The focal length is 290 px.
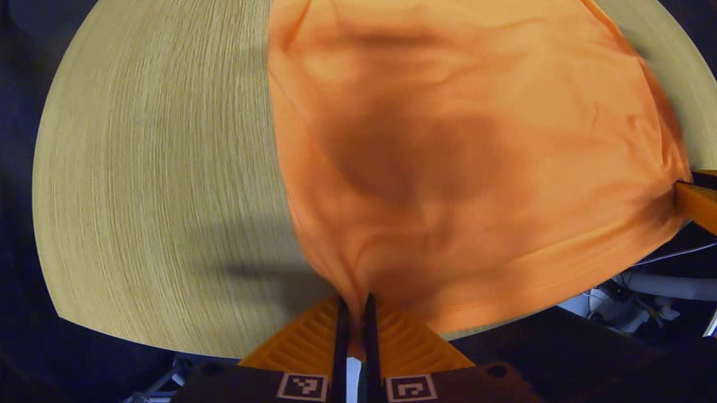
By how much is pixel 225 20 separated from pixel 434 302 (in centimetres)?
26.6

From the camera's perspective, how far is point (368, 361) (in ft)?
0.29

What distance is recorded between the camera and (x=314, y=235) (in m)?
0.15

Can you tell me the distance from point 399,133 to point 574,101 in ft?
0.48

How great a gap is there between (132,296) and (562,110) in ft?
1.14

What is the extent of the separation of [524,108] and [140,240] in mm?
276

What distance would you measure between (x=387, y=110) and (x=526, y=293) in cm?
15.7

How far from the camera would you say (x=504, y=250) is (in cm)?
15.1

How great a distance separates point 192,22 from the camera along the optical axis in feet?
0.51

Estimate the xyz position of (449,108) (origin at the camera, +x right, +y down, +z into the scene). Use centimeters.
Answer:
(5.4, -6.1, 15.2)

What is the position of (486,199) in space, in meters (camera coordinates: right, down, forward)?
(0.074, 0.000, 0.151)

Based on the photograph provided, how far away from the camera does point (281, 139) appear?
0.496 feet

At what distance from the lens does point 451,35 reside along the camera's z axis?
0.487 ft

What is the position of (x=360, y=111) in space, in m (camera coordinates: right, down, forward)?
(0.001, -0.056, 0.148)

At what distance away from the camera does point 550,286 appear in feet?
0.50

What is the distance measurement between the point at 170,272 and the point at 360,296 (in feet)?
0.40

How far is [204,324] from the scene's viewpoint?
14.9 centimetres

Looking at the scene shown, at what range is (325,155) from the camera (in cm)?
14.9
